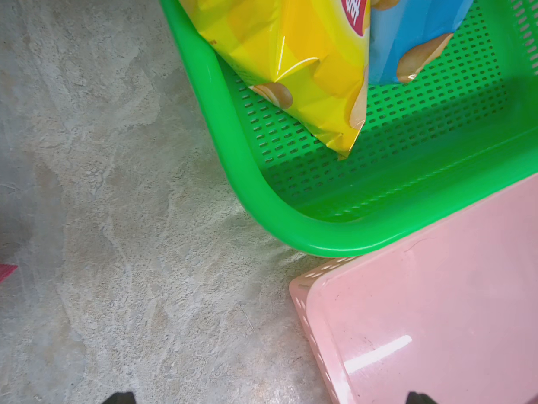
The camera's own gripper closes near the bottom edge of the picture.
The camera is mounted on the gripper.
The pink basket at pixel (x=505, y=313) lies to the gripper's right.
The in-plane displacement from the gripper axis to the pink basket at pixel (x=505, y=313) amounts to 23.2 cm to the right and 10.6 cm down.
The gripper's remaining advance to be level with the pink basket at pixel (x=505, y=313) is 16.2 cm.
